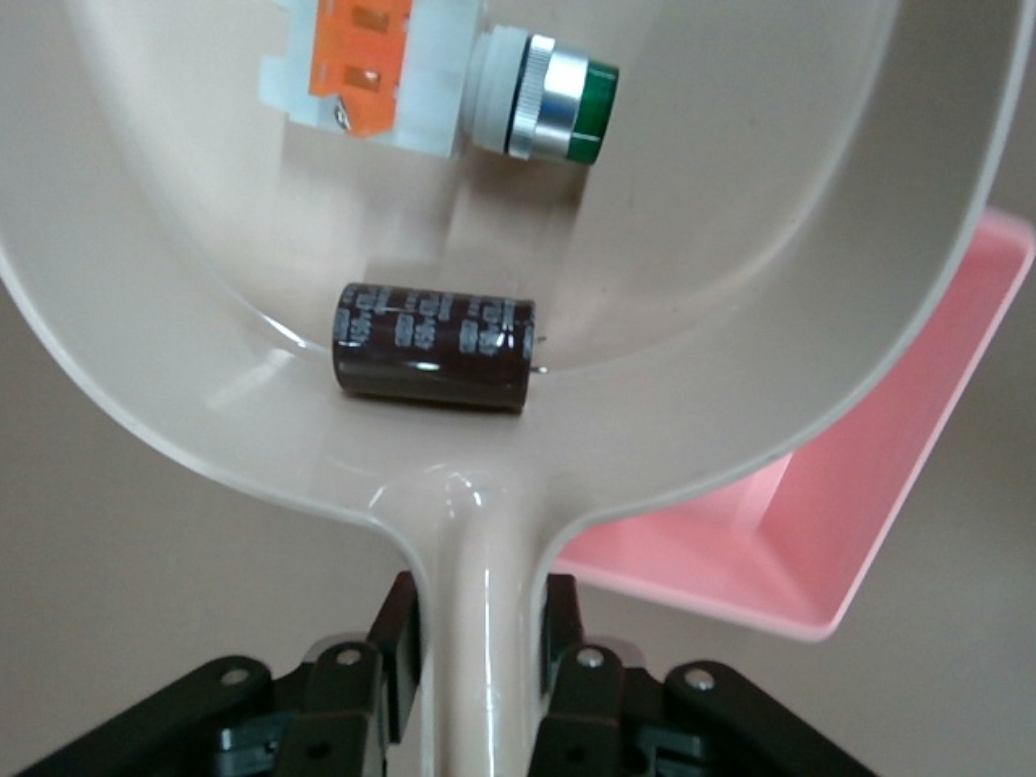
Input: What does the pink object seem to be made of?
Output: It seems to be made of plastic.
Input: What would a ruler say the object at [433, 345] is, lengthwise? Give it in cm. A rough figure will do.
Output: Maybe 5 centimeters.
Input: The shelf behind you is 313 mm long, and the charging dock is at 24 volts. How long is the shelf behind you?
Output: 313 mm
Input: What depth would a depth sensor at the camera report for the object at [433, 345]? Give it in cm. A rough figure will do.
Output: I'd say 16 centimeters.
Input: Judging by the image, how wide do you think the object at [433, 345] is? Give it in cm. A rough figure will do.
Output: I'd put it at 3 centimeters.
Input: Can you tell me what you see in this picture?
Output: My black gripper is holding a pale pan-like container with a dark brown cylindrical capacitor and a green-tipped push-button part in it, and a pink tray sits partly beneath it.
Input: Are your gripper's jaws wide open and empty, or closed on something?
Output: They are closed on the handle of a pale, pan-like container.
